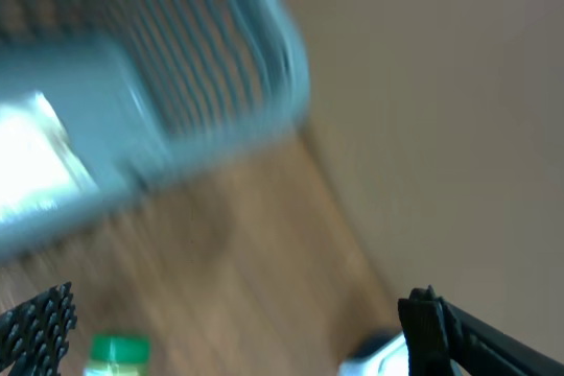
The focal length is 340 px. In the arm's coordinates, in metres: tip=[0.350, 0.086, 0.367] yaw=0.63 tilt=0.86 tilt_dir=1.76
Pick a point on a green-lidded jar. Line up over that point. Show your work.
Green-lidded jar: at (121, 353)
Where the gripper would land: (96, 294)
Error right in the picture ≈ 0.027 m
Error up in the picture ≈ -0.060 m
Picture right, in the arm's axes = (cos(yaw), sin(yaw)) = (cos(0.63), sin(0.63)) = (0.808, 0.589)
Picture up, in the arm's axes = (-sin(yaw), cos(yaw)) = (-0.589, 0.808)
Move = error right × picture right + error up × picture up = 0.027 × (0.808, 0.589) + (-0.060) × (-0.589, 0.808) = (0.057, -0.033) m
Target = tip + move = (0.350, 0.086) + (0.057, -0.033) = (0.407, 0.053) m
Distance to move = √(0.057² + (-0.033)²) = 0.066 m
Lined up before moving (within 0.02 m)? 0.066 ≥ 0.02, so no
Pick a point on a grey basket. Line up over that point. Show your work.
Grey basket: at (169, 77)
Where the gripper would land: (96, 294)
Error right in the picture ≈ 0.039 m
Error up in the picture ≈ 0.252 m
Picture right, in the arm's axes = (cos(yaw), sin(yaw)) = (cos(0.63), sin(0.63)) = (0.808, 0.589)
Picture up, in the arm's axes = (-sin(yaw), cos(yaw)) = (-0.589, 0.808)
Move = error right × picture right + error up × picture up = 0.039 × (0.808, 0.589) + 0.252 × (-0.589, 0.808) = (-0.117, 0.227) m
Target = tip + move = (0.350, 0.086) + (-0.117, 0.227) = (0.233, 0.313) m
Distance to move = √((-0.117)² + 0.227²) = 0.255 m
Lined up before moving (within 0.02 m)? 0.255 ≥ 0.02, so no
